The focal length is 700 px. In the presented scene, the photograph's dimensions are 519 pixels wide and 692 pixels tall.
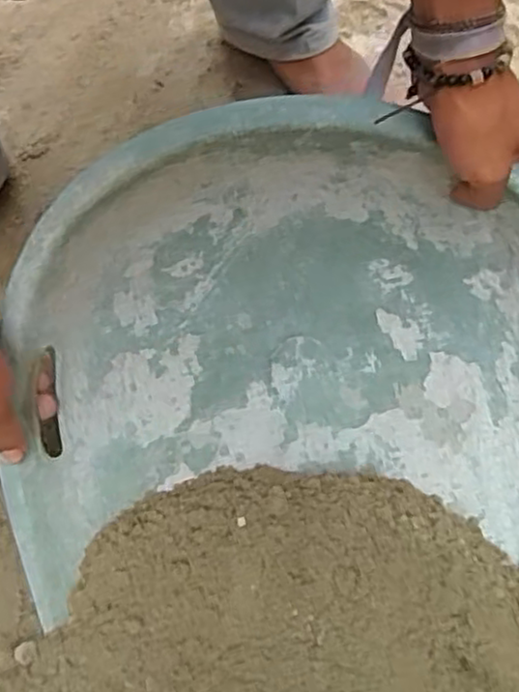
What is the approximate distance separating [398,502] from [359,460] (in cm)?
5.3

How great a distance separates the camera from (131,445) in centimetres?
55.8

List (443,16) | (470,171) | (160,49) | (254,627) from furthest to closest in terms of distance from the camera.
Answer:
(160,49) > (254,627) > (470,171) > (443,16)

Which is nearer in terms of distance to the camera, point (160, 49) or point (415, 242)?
point (415, 242)

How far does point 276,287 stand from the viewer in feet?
1.96

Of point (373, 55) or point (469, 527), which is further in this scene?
point (373, 55)

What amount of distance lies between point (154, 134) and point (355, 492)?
0.29 meters

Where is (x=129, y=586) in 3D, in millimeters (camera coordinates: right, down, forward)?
(-90, 162, 485)

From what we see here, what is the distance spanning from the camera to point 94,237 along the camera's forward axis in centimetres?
49.4

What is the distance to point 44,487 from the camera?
0.51 metres

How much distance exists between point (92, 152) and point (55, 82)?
0.12 m

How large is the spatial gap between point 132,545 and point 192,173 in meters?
0.27

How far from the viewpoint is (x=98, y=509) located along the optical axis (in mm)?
534

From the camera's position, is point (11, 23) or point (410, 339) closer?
point (410, 339)

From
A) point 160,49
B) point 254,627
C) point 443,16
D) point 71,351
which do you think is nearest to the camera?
point 443,16

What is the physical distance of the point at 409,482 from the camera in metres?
0.56

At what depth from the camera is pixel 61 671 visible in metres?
0.47

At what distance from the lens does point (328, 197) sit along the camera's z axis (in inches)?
21.94

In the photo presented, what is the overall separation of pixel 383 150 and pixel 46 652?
0.41 m

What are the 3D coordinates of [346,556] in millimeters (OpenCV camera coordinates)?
(54, 133, 469)

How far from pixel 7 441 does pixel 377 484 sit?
26.7cm

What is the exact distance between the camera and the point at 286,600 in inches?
18.41

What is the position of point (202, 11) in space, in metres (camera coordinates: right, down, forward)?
(-0.067, -0.393, 0.795)
